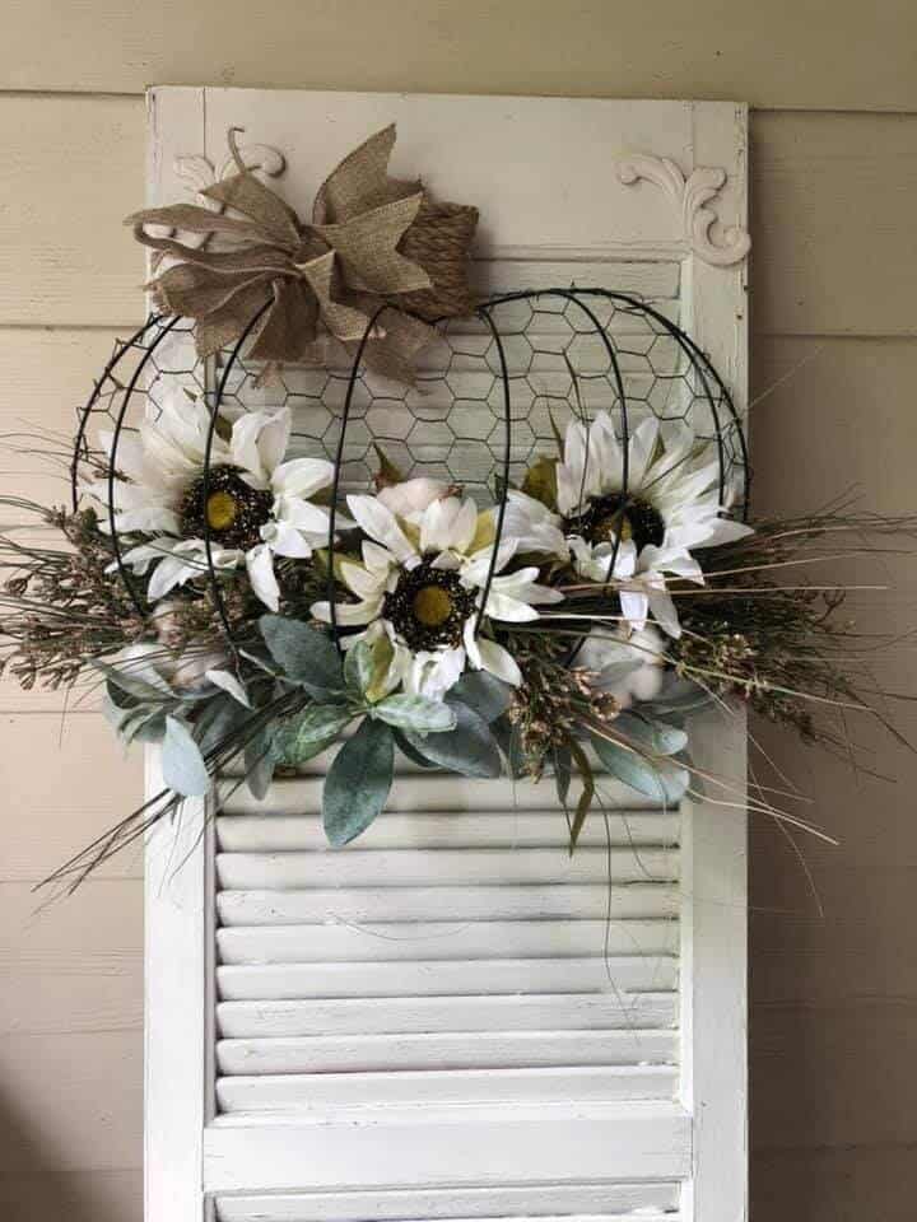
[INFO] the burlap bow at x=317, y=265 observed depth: 1.066 metres
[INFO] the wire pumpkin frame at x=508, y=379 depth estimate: 1.153 metres
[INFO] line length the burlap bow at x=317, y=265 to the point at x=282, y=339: 0.055 metres
